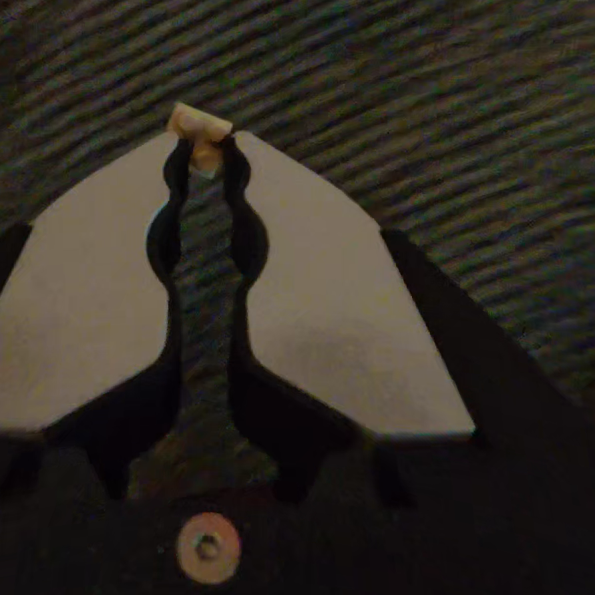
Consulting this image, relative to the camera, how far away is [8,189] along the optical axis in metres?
0.167

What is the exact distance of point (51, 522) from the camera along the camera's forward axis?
0.176ft

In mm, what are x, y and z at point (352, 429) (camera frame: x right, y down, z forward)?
(5, 15, 71)

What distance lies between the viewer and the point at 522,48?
0.539ft

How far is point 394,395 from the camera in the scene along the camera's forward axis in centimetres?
7.5

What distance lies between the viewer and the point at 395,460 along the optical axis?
0.070 meters

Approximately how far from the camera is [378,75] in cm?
16.4

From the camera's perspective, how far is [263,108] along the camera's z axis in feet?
0.541

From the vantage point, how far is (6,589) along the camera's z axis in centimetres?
5.0

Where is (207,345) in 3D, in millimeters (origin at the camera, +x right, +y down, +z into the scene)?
(-33, 15, 189)

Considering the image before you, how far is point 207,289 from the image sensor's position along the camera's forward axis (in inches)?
7.21
